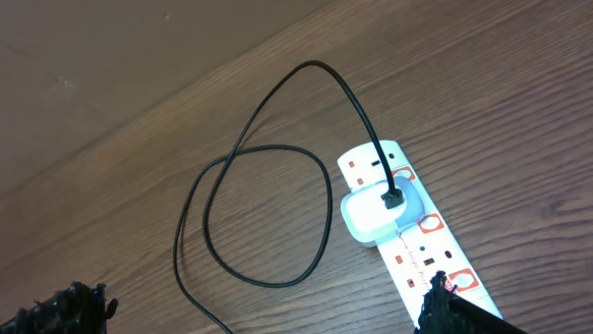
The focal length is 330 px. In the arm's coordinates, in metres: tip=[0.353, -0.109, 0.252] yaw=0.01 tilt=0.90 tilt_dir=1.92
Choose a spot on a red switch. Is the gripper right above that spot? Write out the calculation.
Red switch: at (463, 279)
Going straight down, the gripper lands at: (370, 316)
Gap right in the image: about 0.082 m
Gap up in the image: about 0.027 m
Image right, in the arm's axes = (cos(yaw), sin(yaw)) = (cos(0.01), sin(0.01)) = (1.000, 0.010)
Image up, in the arm's axes = (-sin(yaw), cos(yaw)) = (-0.010, 1.000)
Move = gap right * image right + gap up * image up = 0.082 * (1.000, 0.010) + 0.027 * (-0.010, 1.000) = (0.082, 0.028) m
Target = tip + move = (0.353, -0.109) + (0.082, 0.028) = (0.435, -0.081) m
Length of the move = sqrt(0.082^2 + 0.028^2) = 0.087 m
Lined up (within 0.02 m)? 0.087 >= 0.02, so no
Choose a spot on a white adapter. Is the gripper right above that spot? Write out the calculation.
White adapter: at (379, 208)
Going straight down, the gripper lands at: (370, 316)
Gap right in the image: about 0.025 m
Gap up in the image: about 0.088 m
Image right, in the arm's axes = (cos(yaw), sin(yaw)) = (cos(0.01), sin(0.01)) = (1.000, 0.010)
Image up, in the arm's axes = (-sin(yaw), cos(yaw)) = (-0.010, 1.000)
Move = gap right * image right + gap up * image up = 0.025 * (1.000, 0.010) + 0.088 * (-0.010, 1.000) = (0.024, 0.088) m
Target = tip + move = (0.353, -0.109) + (0.024, 0.088) = (0.377, -0.021) m
Length of the move = sqrt(0.024^2 + 0.088^2) = 0.091 m
Lined up (within 0.02 m)? 0.091 >= 0.02, so no
